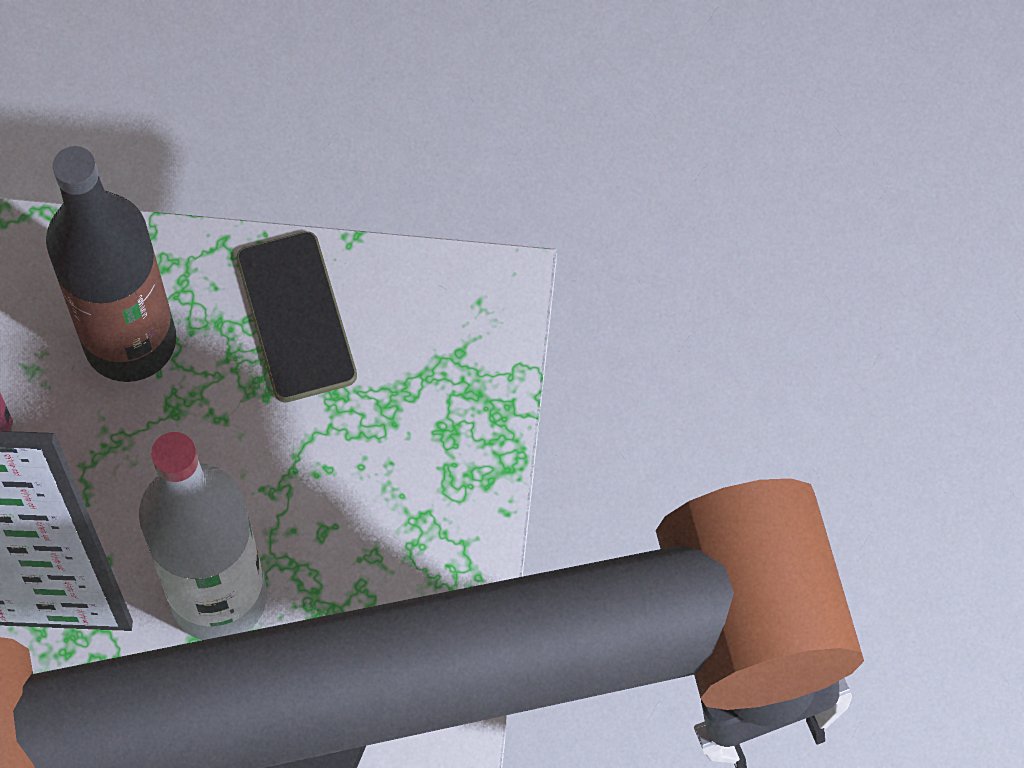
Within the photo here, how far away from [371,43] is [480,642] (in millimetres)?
1605

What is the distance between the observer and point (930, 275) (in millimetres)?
2922

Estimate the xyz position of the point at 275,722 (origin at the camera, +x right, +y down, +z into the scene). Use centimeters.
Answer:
(-13.0, 18.7, 148.8)

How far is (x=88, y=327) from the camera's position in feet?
6.84

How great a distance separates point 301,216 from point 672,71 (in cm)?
44.8

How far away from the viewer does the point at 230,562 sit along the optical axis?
194.6cm

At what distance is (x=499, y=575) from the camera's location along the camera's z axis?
2.11 metres

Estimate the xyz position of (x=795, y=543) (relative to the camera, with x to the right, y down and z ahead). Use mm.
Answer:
(167, 94, 1590)

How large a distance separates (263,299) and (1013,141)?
1115 mm

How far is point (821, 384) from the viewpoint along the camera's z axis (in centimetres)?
287.1

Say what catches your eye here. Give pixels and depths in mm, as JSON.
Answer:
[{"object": "phone", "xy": [296, 317], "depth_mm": 2186}]

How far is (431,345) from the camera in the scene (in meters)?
2.19

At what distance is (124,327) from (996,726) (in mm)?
1089

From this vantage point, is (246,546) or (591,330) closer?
(246,546)

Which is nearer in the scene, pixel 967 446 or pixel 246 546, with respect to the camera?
pixel 246 546

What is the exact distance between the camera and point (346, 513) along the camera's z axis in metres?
2.13

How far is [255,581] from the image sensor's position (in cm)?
203.0

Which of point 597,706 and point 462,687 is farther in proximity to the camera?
point 597,706
